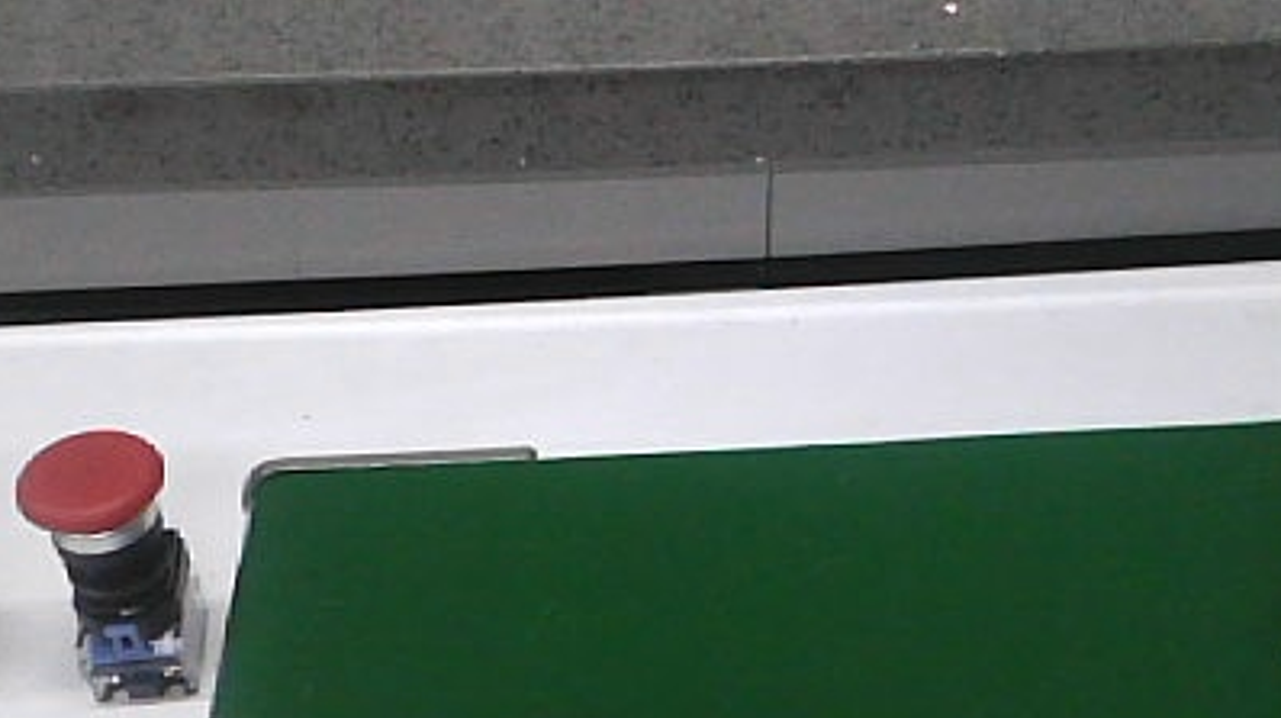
> Ignore everything else; how wide is the red button? (Unit: centimetres) Roughly is fine.
4 cm
> What's the z-distance of the red button from the camera? (Unit: centimetres) Roughly is fine.
42 cm
